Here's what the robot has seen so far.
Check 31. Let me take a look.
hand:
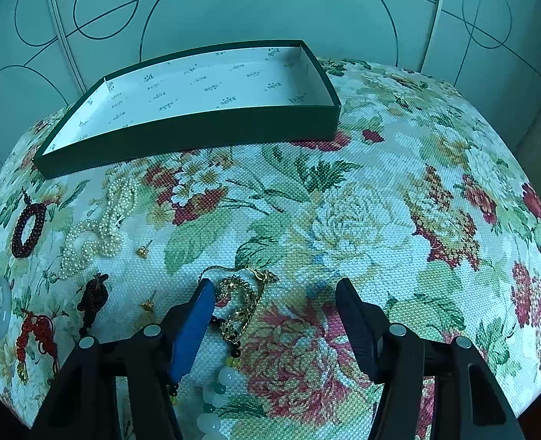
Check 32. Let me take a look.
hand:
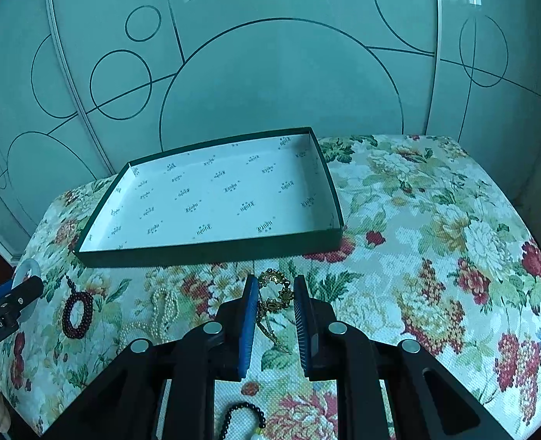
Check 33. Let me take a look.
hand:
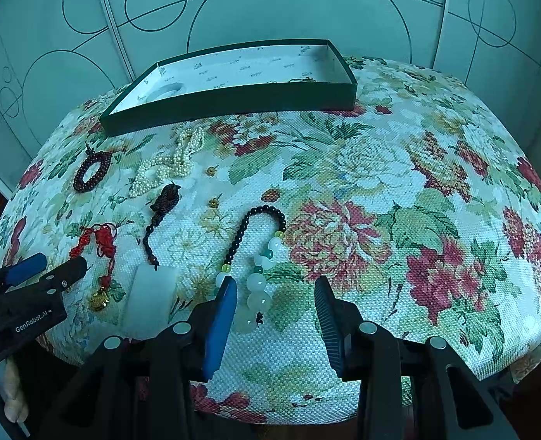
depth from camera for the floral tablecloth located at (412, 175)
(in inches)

About 7.2 inches.

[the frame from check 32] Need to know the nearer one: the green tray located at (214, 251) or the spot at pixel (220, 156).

The green tray located at (214, 251).

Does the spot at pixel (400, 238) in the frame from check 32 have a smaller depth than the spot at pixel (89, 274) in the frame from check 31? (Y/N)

N.

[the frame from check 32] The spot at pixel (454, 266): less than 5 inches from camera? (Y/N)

N.

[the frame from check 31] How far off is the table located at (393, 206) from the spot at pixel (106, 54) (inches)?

About 21.2 inches.

